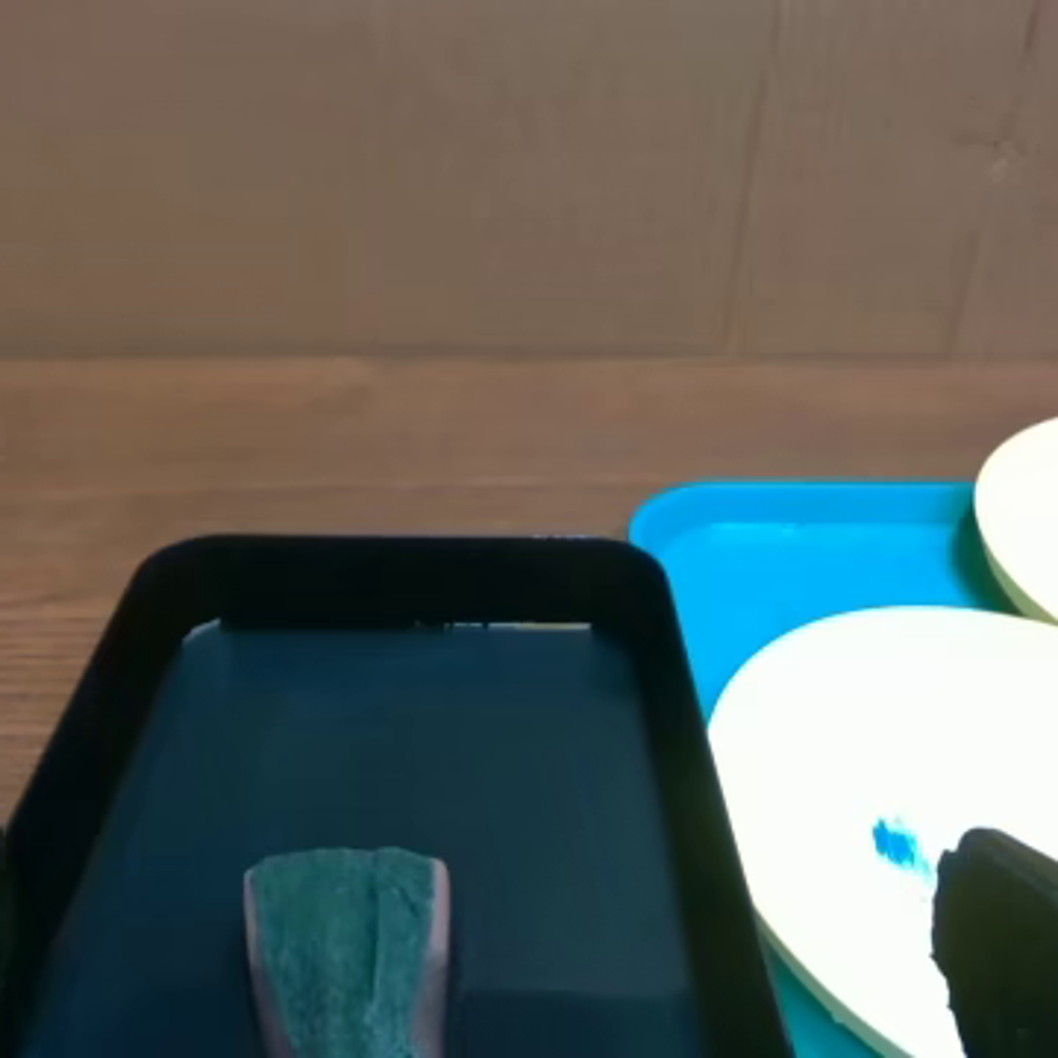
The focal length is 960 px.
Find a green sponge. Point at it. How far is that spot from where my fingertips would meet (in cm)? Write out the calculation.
Where the fingertips would meet: at (471, 868), depth ~ 9.5 cm
Green sponge: at (348, 909), depth ~ 23.7 cm
Ahead = object depth - fingertip depth = 23.7 - 9.5 = 14.2 cm
Right of the fingertips ~ -3.2 cm
Down from the fingertips ~ 6.0 cm
Distance = sqrt(ahead**2 + right**2 + down**2) = sqrt(14.2**2 + (-3.2)**2 + 6.0**2) = 15.7 cm
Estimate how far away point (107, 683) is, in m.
0.305
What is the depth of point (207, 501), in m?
0.457
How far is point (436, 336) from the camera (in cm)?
61.0
